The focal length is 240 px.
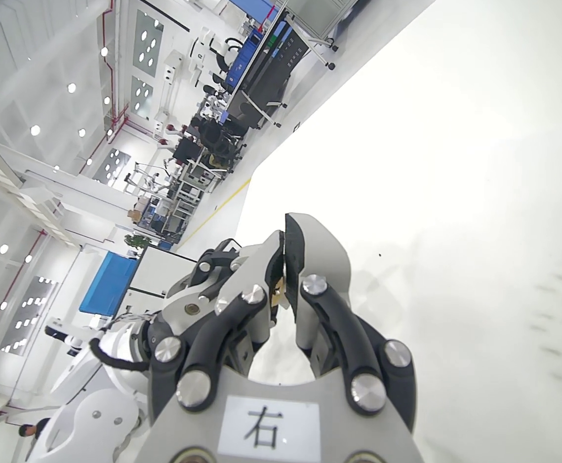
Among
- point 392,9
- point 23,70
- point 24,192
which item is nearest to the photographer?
point 392,9

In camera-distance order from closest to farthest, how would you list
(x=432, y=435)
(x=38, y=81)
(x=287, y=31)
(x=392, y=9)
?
1. (x=432, y=435)
2. (x=392, y=9)
3. (x=287, y=31)
4. (x=38, y=81)

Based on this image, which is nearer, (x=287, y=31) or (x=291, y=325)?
(x=291, y=325)

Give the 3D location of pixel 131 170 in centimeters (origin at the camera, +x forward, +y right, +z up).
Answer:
(524.1, -345.1, 144.3)

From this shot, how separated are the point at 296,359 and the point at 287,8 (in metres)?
3.32

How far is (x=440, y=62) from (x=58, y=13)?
16.212ft

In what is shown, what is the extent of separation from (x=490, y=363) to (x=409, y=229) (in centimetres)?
10.9

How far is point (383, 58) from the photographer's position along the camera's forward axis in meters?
0.33

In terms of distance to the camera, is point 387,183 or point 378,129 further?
point 378,129

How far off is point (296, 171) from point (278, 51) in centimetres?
275.5

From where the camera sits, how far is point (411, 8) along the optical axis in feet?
5.16

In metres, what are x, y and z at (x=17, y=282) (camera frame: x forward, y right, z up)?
(4.085, -5.163, -1.016)

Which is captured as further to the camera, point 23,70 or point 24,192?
point 24,192

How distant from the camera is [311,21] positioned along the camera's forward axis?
8.102 feet

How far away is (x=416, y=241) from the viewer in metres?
0.20

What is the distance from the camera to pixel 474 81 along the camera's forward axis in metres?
0.20

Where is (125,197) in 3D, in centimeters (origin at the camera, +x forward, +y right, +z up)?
(439.4, -300.5, 67.9)

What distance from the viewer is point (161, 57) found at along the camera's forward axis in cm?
480.1

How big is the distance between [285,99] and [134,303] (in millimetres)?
3265

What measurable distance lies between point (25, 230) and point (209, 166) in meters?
3.95

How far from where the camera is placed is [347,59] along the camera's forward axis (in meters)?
2.13

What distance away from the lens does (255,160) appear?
3.48 meters

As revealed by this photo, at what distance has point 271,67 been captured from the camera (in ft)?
8.67
